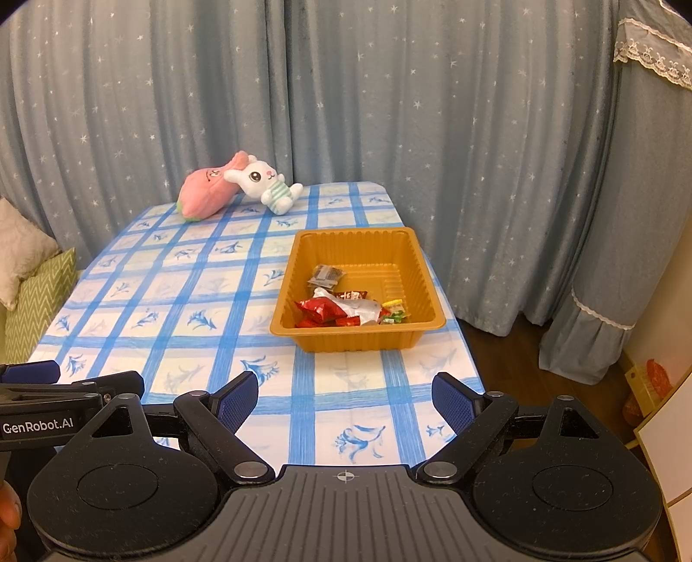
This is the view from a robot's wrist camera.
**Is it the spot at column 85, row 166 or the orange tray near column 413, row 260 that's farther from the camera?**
The spot at column 85, row 166

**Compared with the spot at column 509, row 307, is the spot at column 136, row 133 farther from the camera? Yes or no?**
No

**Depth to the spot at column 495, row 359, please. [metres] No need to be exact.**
About 1.33m

